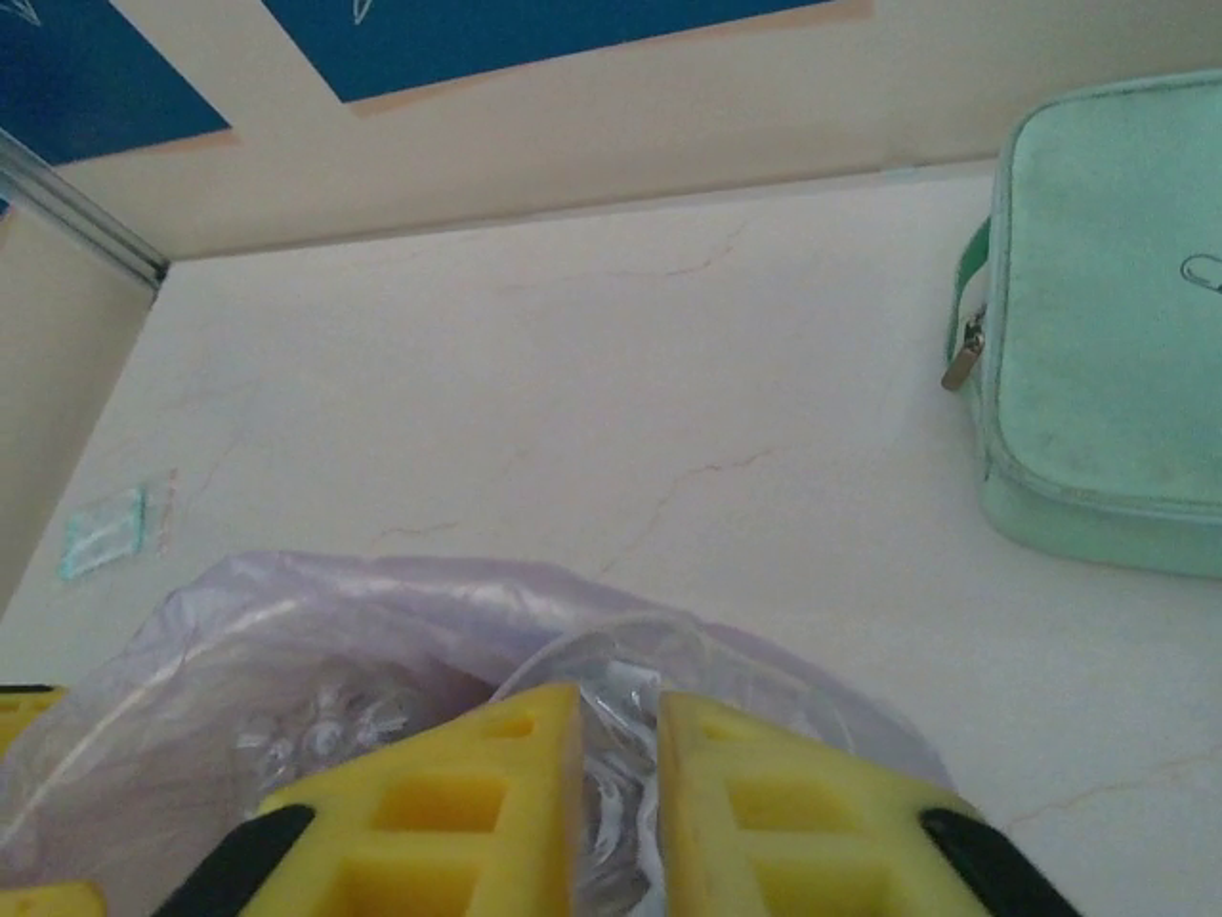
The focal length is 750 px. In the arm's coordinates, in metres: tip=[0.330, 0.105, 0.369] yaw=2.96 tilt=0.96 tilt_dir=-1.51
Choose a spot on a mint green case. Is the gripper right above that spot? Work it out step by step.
Mint green case: at (1117, 363)
Spot straight below the gripper: (833, 804)
Error right in the image: about 0.162 m
Error up in the image: about 0.188 m
Image right, in the arm's axes = (cos(yaw), sin(yaw)) = (cos(2.96), sin(2.96)) = (-0.984, 0.181)
Image up, in the arm's axes = (-sin(yaw), cos(yaw)) = (-0.181, -0.984)
Move = error right * image right + error up * image up = 0.162 * (-0.984, 0.181) + 0.188 * (-0.181, -0.984) = (-0.193, -0.156) m
Target = tip + move = (0.330, 0.105) + (-0.193, -0.156) = (0.137, -0.051) m
Distance to move = sqrt((-0.193)^2 + (-0.156)^2) = 0.248 m
Lined up (within 0.02 m)? 0.248 >= 0.02, so no
